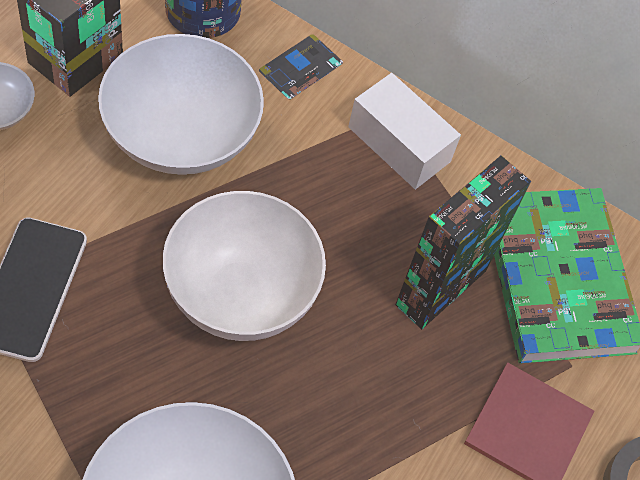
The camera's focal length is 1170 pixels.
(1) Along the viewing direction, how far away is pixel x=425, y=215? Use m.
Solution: 1.26
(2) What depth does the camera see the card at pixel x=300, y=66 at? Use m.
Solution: 1.34
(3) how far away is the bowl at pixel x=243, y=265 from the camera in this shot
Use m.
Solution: 1.20
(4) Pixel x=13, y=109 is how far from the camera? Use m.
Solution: 1.26
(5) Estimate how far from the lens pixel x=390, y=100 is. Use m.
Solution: 1.26
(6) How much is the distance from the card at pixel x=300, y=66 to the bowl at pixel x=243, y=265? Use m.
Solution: 0.27
